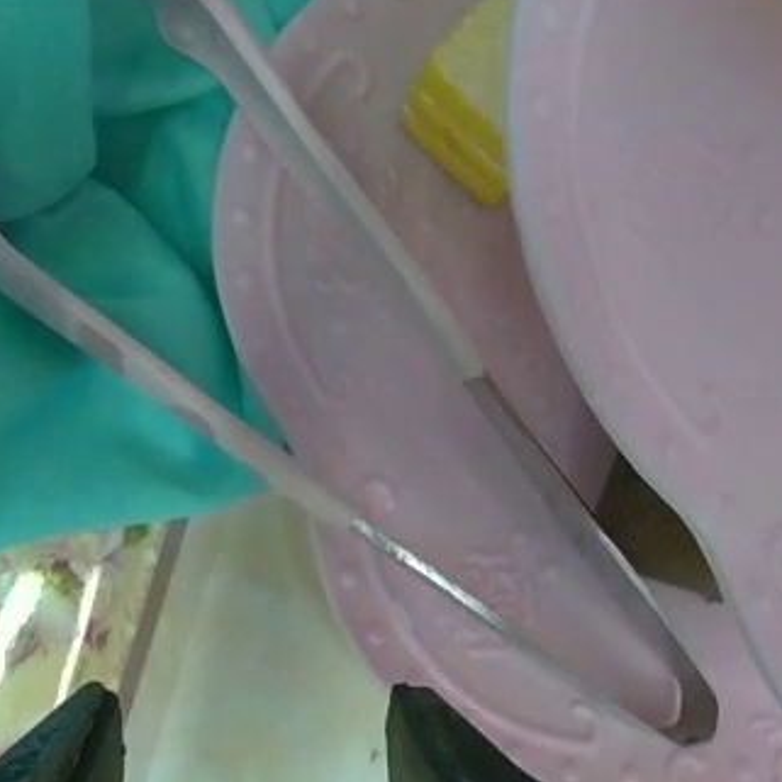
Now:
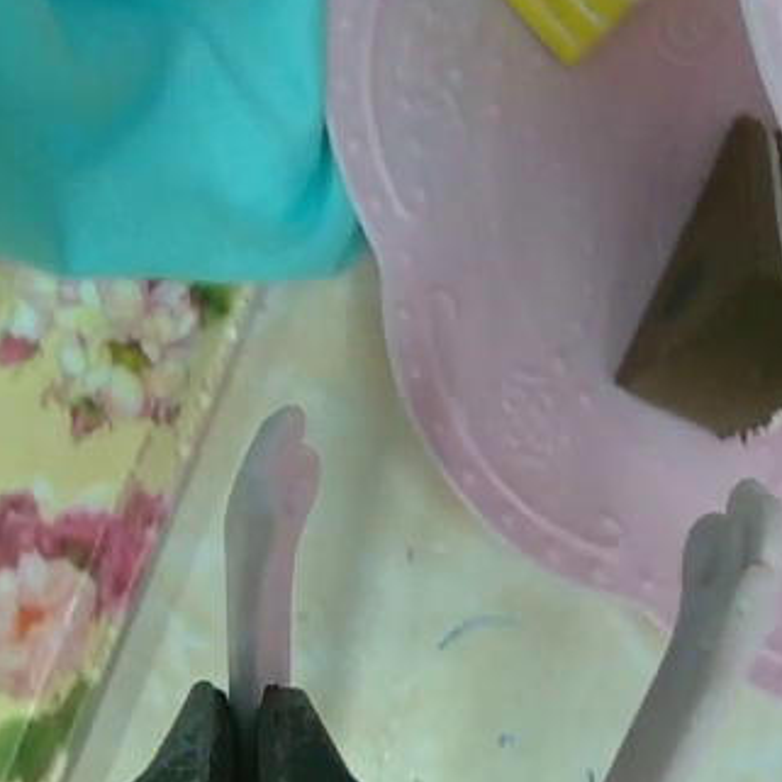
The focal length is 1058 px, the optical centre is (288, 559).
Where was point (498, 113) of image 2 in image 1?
[428, 275]
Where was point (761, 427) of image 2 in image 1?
hidden
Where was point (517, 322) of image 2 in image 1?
[467, 501]
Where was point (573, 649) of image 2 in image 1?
out of view
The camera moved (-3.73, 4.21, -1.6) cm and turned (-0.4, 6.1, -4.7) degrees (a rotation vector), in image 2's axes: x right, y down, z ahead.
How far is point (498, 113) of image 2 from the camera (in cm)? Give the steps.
In image 1: (428, 275)
Lens distortion: small
Corrected for the turn = (428, 275) rotated by (0.4, -6.1, 4.7) degrees = (338, 278)
Parallax in y = 278 - 113 = 165 px
Pixels from centre = 278 - 559 = -281 px
Depth = (focal length × move down - pixels from centre × move ahead) / parallax = (1058 × 4.21 - (-281) × (-1.6)) / 165 = (4454.18 - 449.6) / 165 = 4004.58 / 165 = 24.3 cm
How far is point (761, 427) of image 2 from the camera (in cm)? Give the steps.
In image 1: hidden, so can't triangulate
Depth ≈ 23.5 cm
